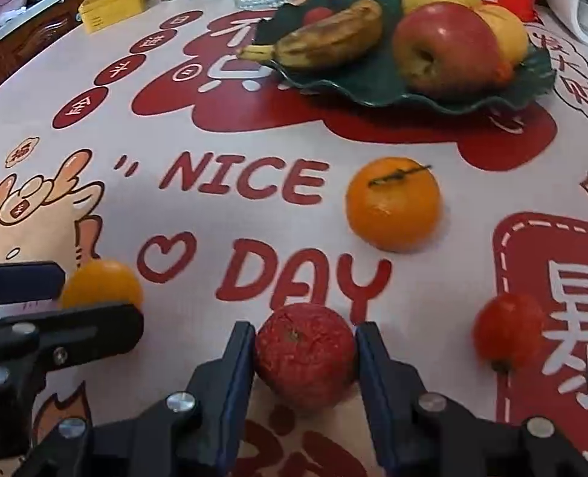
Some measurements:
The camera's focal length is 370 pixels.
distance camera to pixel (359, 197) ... 13.9 cm.
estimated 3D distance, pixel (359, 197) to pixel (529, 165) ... 12.1 cm.
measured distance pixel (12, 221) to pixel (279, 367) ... 21.6 cm.
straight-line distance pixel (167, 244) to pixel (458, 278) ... 13.3 cm.
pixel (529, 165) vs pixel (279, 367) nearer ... Pixel (279, 367).
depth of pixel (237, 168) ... 19.7 cm.
